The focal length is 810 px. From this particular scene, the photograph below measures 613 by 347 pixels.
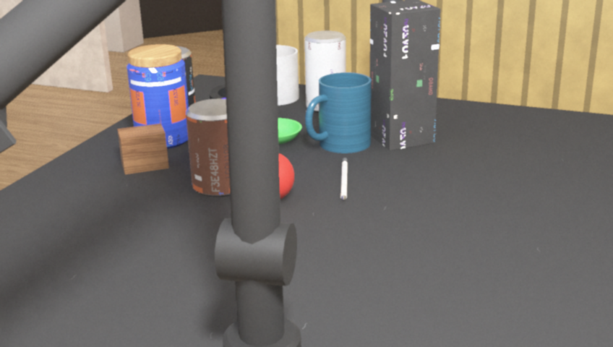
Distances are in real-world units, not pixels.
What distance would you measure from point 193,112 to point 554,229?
0.455 metres

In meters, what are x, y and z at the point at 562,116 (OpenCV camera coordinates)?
(0.404, -0.091, 1.277)

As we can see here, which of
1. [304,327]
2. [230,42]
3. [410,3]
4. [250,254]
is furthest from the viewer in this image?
[410,3]

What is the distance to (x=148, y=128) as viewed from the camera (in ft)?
3.682

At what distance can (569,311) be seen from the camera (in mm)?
780

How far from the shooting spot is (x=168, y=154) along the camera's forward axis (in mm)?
1172

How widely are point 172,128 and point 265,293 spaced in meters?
0.562

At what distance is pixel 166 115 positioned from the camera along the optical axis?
3.822 ft

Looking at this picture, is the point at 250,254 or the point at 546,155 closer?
the point at 250,254

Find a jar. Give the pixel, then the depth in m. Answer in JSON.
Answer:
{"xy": [159, 90], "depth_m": 1.148}

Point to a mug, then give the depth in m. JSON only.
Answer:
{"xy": [342, 113], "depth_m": 1.135}

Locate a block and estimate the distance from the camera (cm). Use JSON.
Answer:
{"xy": [143, 148], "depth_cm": 110.3}

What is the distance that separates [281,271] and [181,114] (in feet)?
1.929

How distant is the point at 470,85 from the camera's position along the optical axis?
1600 millimetres

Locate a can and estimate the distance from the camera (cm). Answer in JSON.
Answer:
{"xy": [209, 147], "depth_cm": 100.5}

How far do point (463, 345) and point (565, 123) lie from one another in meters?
0.619

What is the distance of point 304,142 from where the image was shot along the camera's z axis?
120.3 centimetres

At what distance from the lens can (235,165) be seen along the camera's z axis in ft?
2.061

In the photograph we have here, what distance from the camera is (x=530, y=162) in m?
1.113

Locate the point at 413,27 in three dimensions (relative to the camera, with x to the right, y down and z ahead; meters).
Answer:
(0.145, -0.198, 1.101)

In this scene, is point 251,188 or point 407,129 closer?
point 251,188
